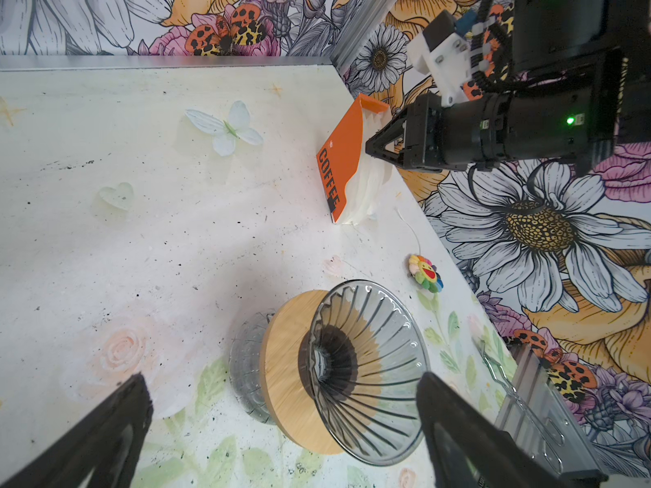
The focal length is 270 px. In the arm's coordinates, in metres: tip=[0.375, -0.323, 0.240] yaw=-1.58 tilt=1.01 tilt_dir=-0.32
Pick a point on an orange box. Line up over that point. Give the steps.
Orange box: at (341, 151)
Where the gripper would land: (184, 389)
Offset right in the picture: about 0.174 m
Offset up in the picture: about 0.298 m
Picture right, in the arm's axes = (cos(yaw), sin(yaw)) = (cos(-1.58), sin(-1.58)) = (-0.009, -1.000)
Picture up, in the arm's axes = (-sin(yaw), cos(yaw)) = (1.000, -0.009)
Move = offset right * picture right + offset up * picture up = 0.174 * (-0.009, -1.000) + 0.298 * (1.000, -0.009) = (0.296, -0.177) m
Target = tip + move = (0.375, -0.323) + (0.296, -0.177) = (0.671, -0.500) m
Distance to move = sqrt(0.296^2 + (-0.177)^2) = 0.345 m
Lined up before the move (within 0.02 m)? 0.345 >= 0.02, so no
